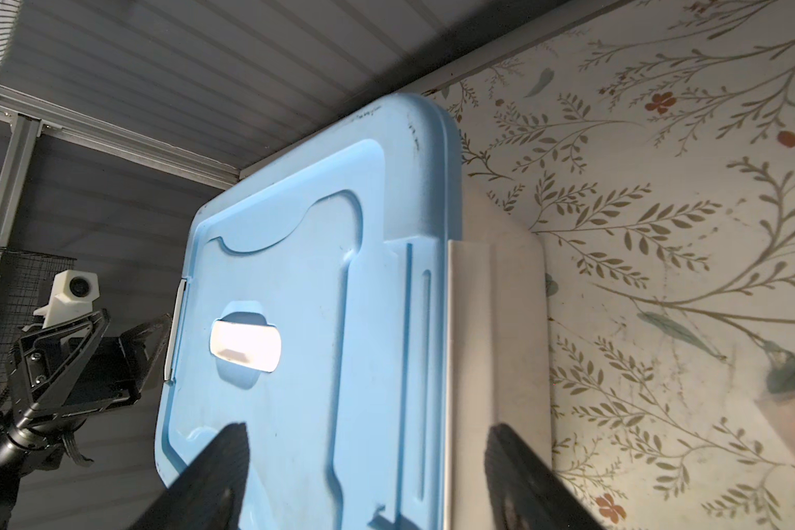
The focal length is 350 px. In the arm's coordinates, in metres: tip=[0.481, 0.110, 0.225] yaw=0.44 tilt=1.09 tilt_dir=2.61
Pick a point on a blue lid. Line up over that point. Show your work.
Blue lid: pixel (315, 251)
Spot straight below the gripper: (444, 429)
Offset right in the image: about -0.072 m
Offset up in the image: about 0.077 m
Image right, in the arm's axes = (cos(yaw), sin(yaw)) = (cos(0.44), sin(0.44)) = (0.905, 0.426)
Image up, in the arm's axes = (-sin(yaw), cos(yaw)) = (-0.426, 0.905)
Move = offset right * image right + offset up * image up = -0.072 * (0.905, 0.426) + 0.077 * (-0.426, 0.905) = (-0.098, 0.039) m
Goal = tip + move = (0.481, 0.110) + (-0.098, 0.039) = (0.383, 0.149) m
Length of the move = sqrt((-0.098)^2 + 0.039^2) = 0.105 m
Lined up already (within 0.02 m)? 0.105 >= 0.02, so no
